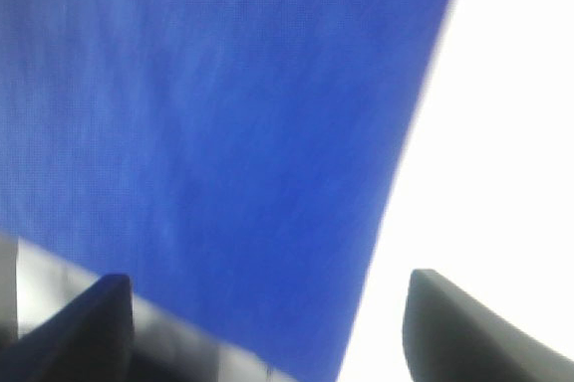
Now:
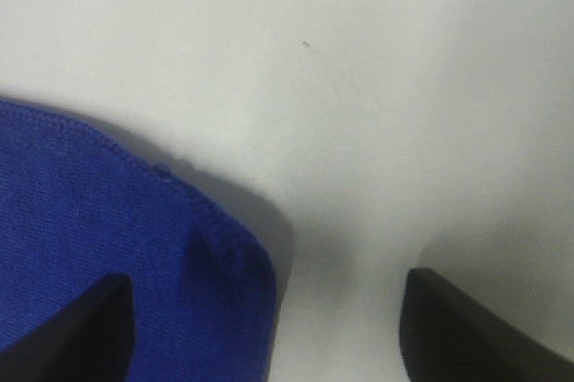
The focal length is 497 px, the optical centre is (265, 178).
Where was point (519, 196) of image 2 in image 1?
out of view
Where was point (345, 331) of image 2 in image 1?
out of view
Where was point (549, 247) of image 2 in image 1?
out of view
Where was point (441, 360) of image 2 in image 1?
on the gripper
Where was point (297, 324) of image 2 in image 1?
out of view
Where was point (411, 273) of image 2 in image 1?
on the gripper
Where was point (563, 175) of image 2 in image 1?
out of view
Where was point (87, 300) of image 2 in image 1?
on the gripper
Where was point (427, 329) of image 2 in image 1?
on the gripper
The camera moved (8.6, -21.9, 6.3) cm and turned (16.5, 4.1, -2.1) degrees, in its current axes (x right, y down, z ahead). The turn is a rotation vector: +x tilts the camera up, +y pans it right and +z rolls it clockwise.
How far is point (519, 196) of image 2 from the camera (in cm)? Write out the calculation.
Same point in image 1: out of view, so can't triangulate
Depth by eye ≈ 10.5 cm
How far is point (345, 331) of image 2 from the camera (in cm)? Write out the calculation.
Same point in image 1: out of view, so can't triangulate
Depth by eye ≈ 12.0 cm
